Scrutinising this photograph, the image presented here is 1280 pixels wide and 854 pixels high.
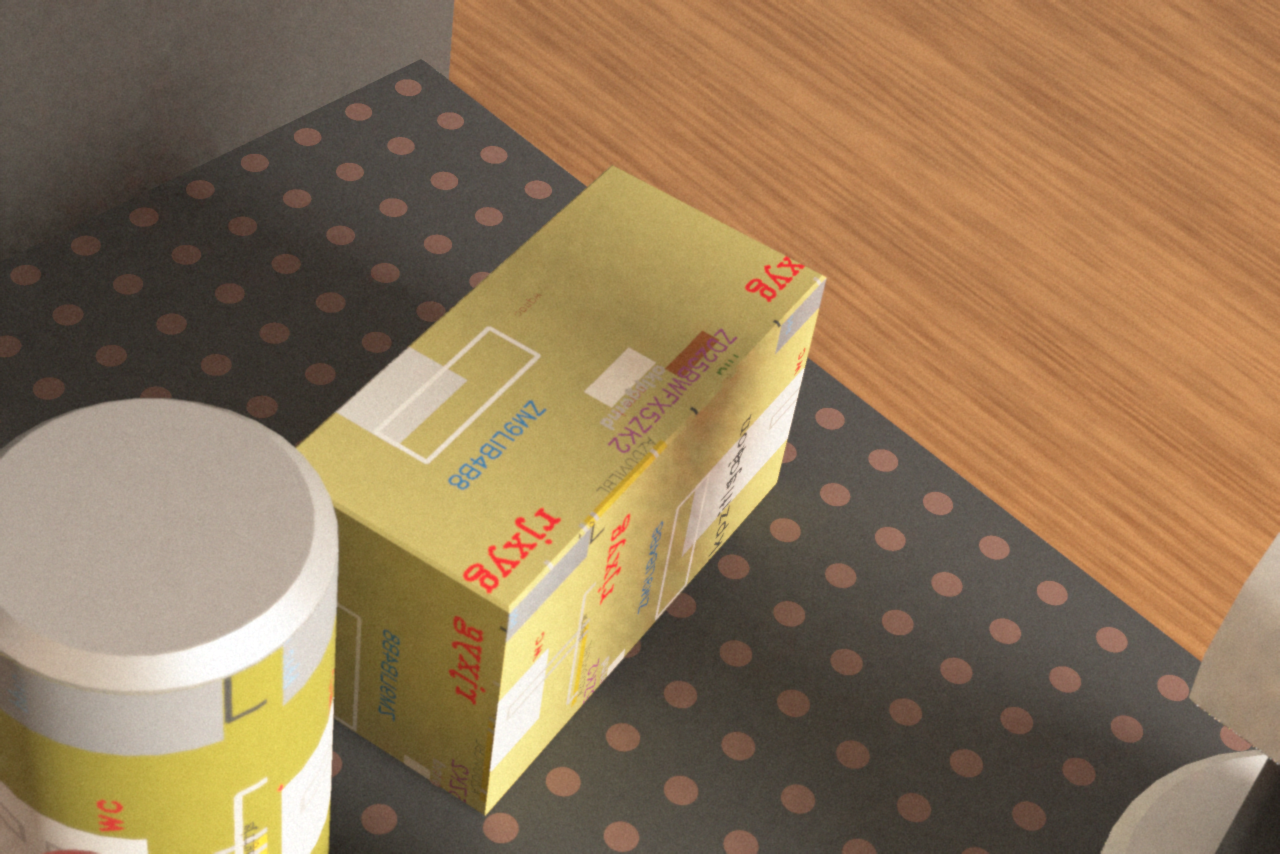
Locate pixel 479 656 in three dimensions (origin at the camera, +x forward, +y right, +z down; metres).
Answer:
(0.464, -0.033, 0.047)

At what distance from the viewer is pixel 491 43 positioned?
1858 mm

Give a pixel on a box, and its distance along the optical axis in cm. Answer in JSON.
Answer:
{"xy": [553, 474], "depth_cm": 47.4}

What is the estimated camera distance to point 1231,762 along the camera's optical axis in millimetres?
492

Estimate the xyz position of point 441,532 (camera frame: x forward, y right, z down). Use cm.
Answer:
(45.9, -4.0, 2.1)

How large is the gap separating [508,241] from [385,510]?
0.598ft

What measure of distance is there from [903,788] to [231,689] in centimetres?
19.4

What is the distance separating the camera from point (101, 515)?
390 mm

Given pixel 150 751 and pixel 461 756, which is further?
pixel 461 756

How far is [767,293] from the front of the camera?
0.519m

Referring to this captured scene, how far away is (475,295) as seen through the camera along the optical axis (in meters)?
0.507

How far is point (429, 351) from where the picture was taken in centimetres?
49.4

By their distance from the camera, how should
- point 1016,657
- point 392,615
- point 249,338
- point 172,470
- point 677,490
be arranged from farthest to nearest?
point 249,338
point 1016,657
point 677,490
point 392,615
point 172,470

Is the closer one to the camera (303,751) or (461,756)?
(303,751)

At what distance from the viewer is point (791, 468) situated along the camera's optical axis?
1.915 feet

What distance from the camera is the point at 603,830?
0.502 meters

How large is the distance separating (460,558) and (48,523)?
9.5cm

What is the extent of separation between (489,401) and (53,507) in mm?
120
